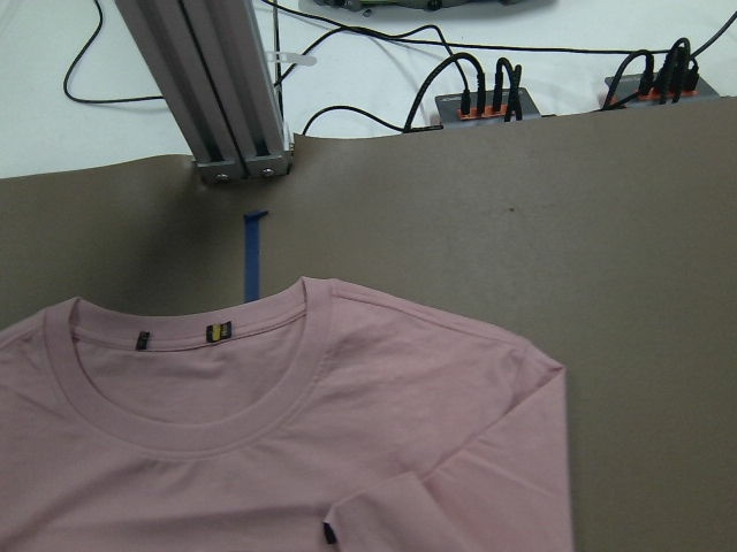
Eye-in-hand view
Estimate, in the real 3D scene, the distance from the spot at (667,178) to the spot at (447,28). Measure in centimetres.
That's roughly 32.4 centimetres.

Estimate, in the real 3D scene, the distance from the spot at (220,63) to the spot at (332,412). Measure in centimetres.
That's roughly 21.2 centimetres.

Estimate, in the real 3D scene, the distance from the spot at (538,374) to the spot at (177,113). Measure in centimetres.
That's roughly 27.3 centimetres.

Quick one: depth of the spot at (220,63), in centimetres?
Roughly 29.7 centimetres.

Nearer to camera: the spot at (177,113), or the spot at (667,178)?
Looks like the spot at (177,113).

How much more distant than the spot at (332,412) is the spot at (447,28), in centimetres?
I'd say 27.7 centimetres.

depth from camera for the spot at (150,365)
Measure in centimetres.
About 33.8 centimetres.

